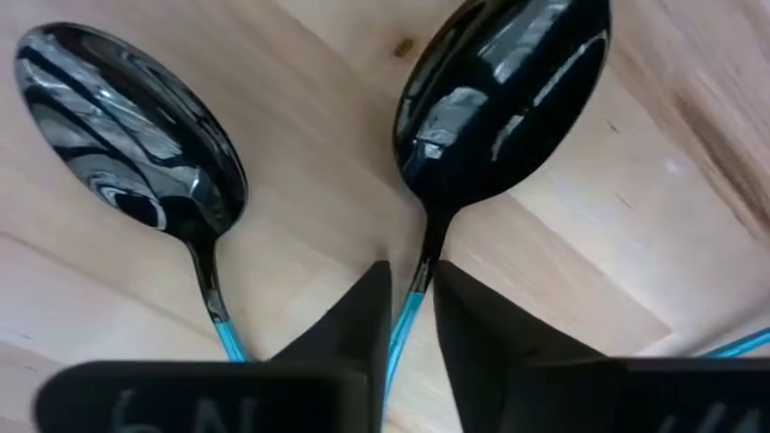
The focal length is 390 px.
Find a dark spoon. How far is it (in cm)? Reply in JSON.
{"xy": [135, 134], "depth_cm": 6.7}
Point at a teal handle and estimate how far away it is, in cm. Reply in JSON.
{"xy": [236, 350], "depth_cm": 11.1}
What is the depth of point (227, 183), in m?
0.08
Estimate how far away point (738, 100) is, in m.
0.08
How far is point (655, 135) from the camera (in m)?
0.08
